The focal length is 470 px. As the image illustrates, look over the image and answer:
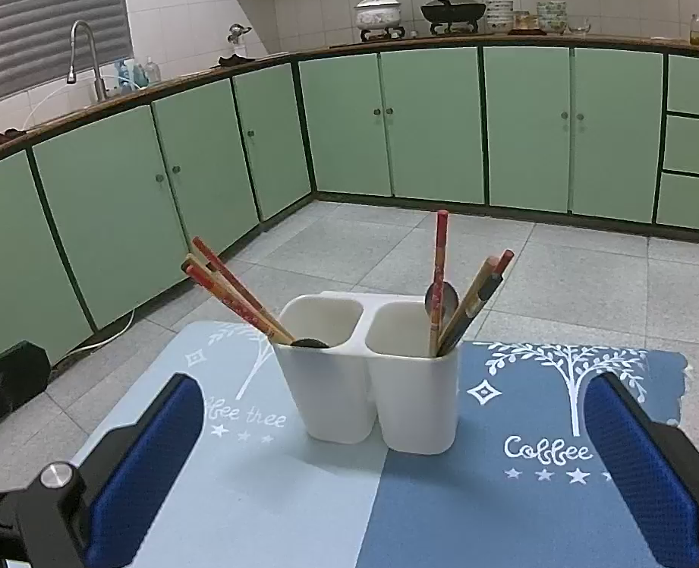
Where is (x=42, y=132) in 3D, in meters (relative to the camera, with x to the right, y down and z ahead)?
(-0.990, -0.452, 1.190)

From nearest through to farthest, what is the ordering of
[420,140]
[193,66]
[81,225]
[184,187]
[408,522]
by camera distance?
1. [408,522]
2. [81,225]
3. [184,187]
4. [420,140]
5. [193,66]

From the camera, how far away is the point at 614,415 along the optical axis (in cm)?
8.6

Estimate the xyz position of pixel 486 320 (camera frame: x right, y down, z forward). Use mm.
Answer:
(413, 113, 1373)

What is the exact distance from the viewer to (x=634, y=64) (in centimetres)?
130.8

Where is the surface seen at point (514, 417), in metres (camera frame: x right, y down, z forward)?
(0.152, 0.128, 0.408)

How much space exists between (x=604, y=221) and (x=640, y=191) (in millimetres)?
208

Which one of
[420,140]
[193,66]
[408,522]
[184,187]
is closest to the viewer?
[408,522]

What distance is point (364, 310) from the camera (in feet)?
1.269

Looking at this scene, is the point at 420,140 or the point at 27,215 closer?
the point at 27,215

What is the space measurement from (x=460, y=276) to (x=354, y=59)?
1096 millimetres

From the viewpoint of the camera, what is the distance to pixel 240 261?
1.969m

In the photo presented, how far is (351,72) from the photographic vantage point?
77.72 inches

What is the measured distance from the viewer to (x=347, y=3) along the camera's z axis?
2320mm

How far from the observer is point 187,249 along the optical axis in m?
1.763

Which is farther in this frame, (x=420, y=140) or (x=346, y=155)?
(x=346, y=155)

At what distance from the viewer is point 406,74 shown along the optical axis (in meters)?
1.835

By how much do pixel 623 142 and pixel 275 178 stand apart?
1551 mm

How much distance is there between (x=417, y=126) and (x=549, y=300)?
994mm

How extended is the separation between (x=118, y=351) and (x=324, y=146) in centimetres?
139.5

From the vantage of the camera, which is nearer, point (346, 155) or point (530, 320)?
point (530, 320)

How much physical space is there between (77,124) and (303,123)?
1226 millimetres

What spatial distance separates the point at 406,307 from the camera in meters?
0.386
